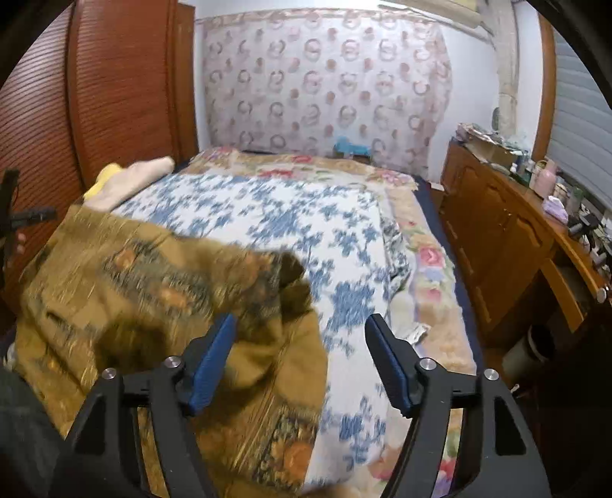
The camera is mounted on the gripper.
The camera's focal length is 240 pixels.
<question>Between point (414, 153) and point (392, 343), which is at greater depth?</question>
<answer>point (414, 153)</answer>
<question>Tell which is farther away: point (233, 169) or point (437, 227).</question>
<answer>point (233, 169)</answer>
<question>Is point (375, 409) at a shallower depth than point (461, 132)?</question>
<answer>yep</answer>
<question>So is point (421, 236) further from the camera than 50 inches, would you say?</question>
<answer>nope</answer>
